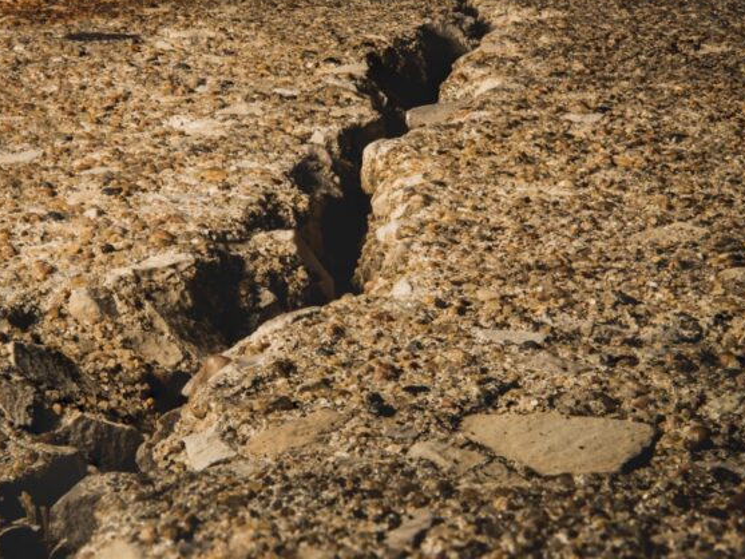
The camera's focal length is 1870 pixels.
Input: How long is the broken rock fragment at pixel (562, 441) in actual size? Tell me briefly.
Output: The longest visible dimension of the broken rock fragment at pixel (562, 441) is 0.043 metres.
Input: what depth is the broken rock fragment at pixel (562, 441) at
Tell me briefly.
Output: Looking through the camera, the broken rock fragment at pixel (562, 441) is about 0.430 metres away.
